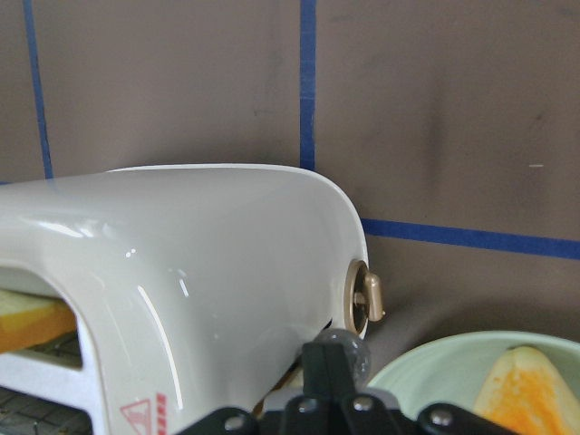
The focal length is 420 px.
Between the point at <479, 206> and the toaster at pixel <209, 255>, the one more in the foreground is the toaster at pixel <209, 255>.
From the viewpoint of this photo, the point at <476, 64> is 8.4 inches away.
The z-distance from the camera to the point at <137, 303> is 4.7 inches.
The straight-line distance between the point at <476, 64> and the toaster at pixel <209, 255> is 6.6 inches.
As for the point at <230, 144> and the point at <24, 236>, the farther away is the point at <230, 144>.
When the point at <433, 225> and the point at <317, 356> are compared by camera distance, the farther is the point at <433, 225>.
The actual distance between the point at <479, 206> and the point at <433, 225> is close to 1.0 inches.
